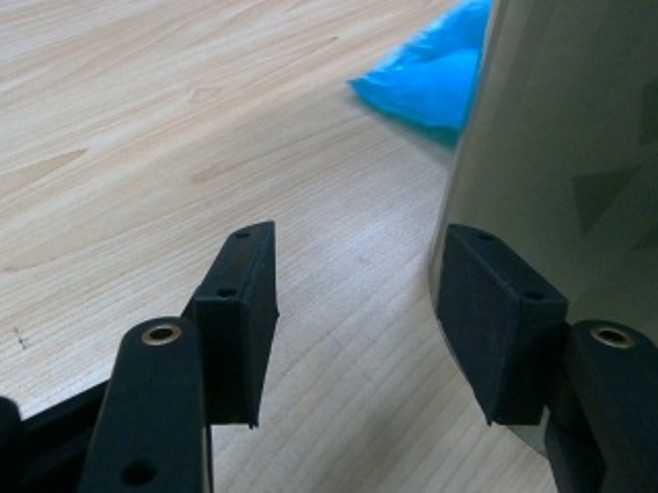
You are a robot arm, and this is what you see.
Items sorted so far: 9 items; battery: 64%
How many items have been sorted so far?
9 items
Would you say the spot at pixel (x=434, y=393) sits under 400 mm away from the camera?
Yes.
For my depth test, please say which of the spot at pixel (x=404, y=163) and the point at pixel (x=624, y=155) is the farther object. Answer in a sentence.
For the spot at pixel (x=404, y=163) versus the point at pixel (x=624, y=155), the deeper object is the spot at pixel (x=404, y=163).
How much greater is the camera distance to the spot at pixel (x=554, y=247) than to the spot at pixel (x=603, y=38) (mm)? Answer in a sentence.
The front-to-back separation from the spot at pixel (x=603, y=38) back to the spot at pixel (x=554, y=247) is 37 mm.
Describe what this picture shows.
Two black gripper fingers are open above a pale wood-grain surface, with a greyish smooth-sided object on the right and something bright blue and crinkled behind it.
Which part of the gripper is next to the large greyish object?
The right-hand finger is next to the greyish object.
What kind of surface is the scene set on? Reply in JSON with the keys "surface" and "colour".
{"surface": "wood-grain", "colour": "light beige"}
Checking: how far is the bag at pixel (x=428, y=79) from my camera right now (mm)? Tell me briefly.
The bag at pixel (x=428, y=79) sits 266 mm from the camera.
